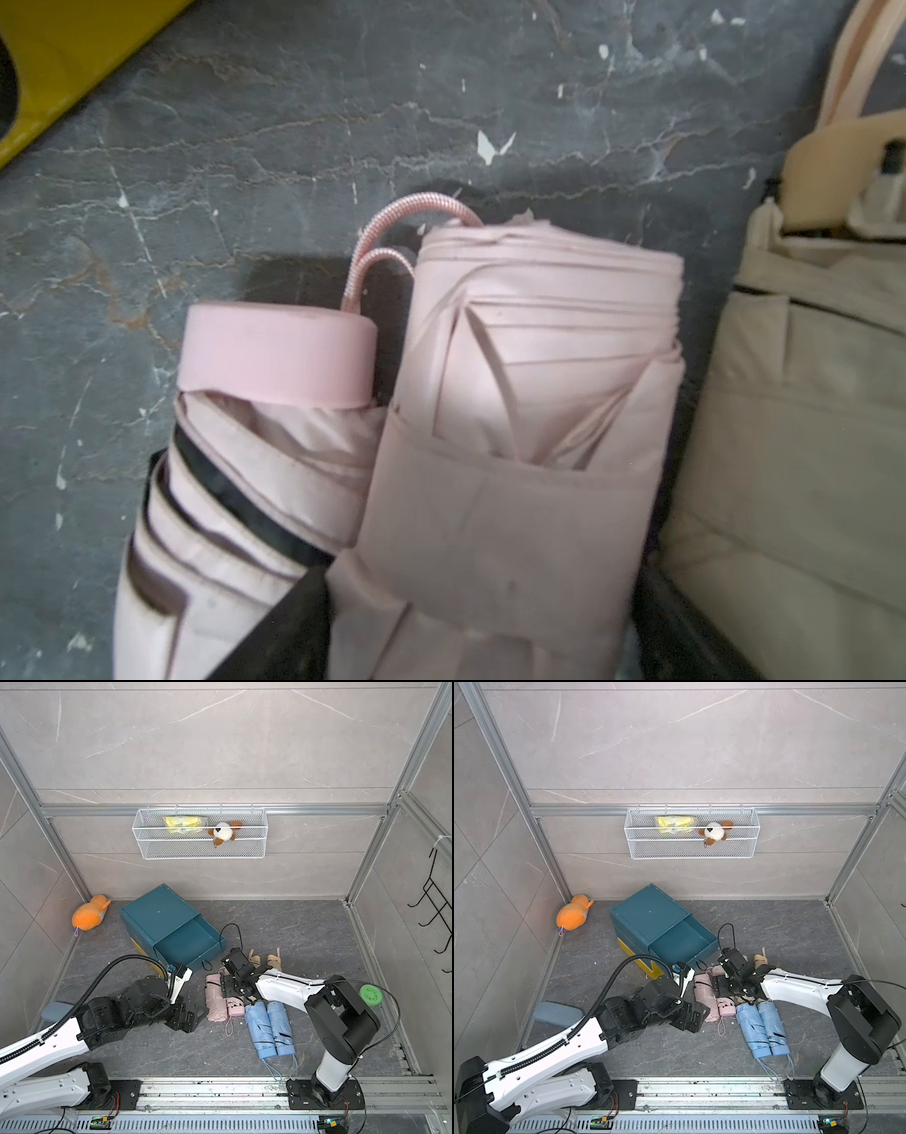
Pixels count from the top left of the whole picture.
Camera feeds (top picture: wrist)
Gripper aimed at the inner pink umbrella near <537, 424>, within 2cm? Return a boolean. False
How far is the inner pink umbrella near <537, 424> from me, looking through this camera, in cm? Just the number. 8.0
